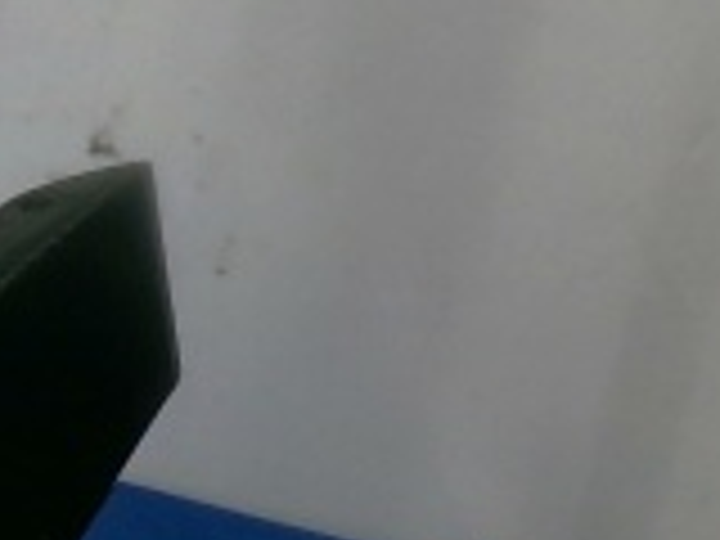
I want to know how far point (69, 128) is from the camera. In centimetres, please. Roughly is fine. It's 25 cm away.
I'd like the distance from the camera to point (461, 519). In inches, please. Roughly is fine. 9 in.
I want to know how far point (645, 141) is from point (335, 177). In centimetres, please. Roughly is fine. They're about 7 cm apart.
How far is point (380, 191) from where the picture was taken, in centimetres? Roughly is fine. I'd estimate 23 cm.
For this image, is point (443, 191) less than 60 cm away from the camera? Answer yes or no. yes
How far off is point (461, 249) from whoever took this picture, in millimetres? Roughly 226 mm.
